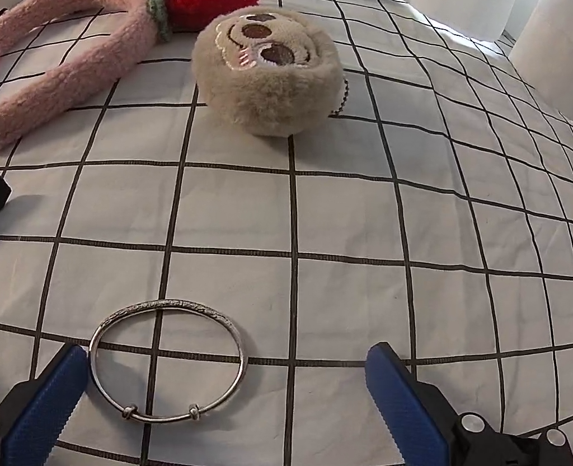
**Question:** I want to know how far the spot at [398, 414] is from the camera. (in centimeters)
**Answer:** 8.5 cm

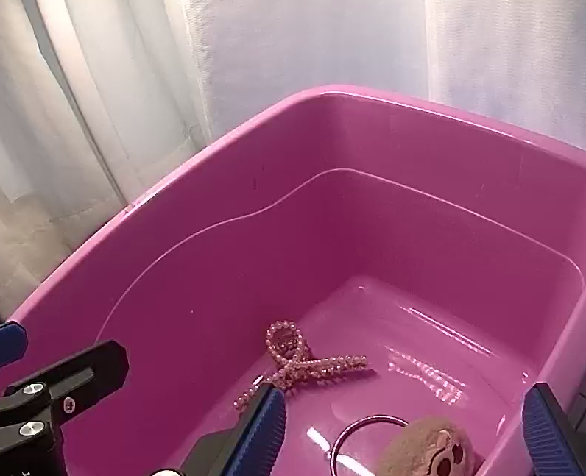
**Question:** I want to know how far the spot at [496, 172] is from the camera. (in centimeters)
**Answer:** 24.8 cm

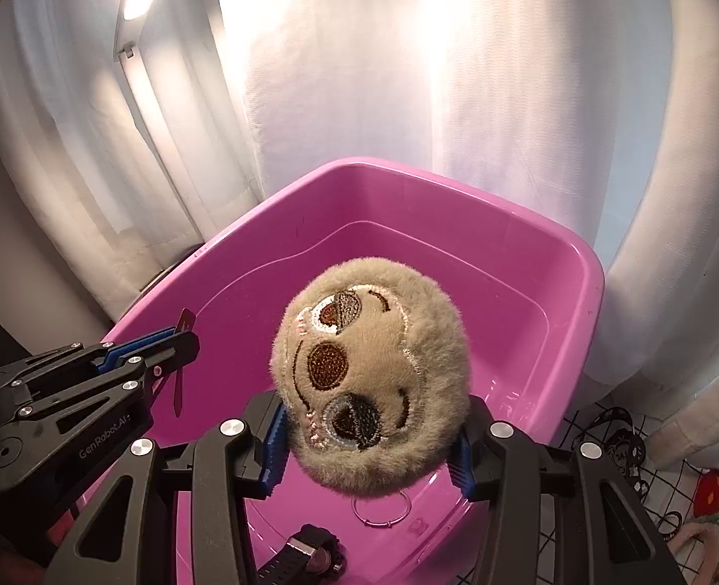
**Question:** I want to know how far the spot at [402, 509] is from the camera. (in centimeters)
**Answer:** 24.0 cm

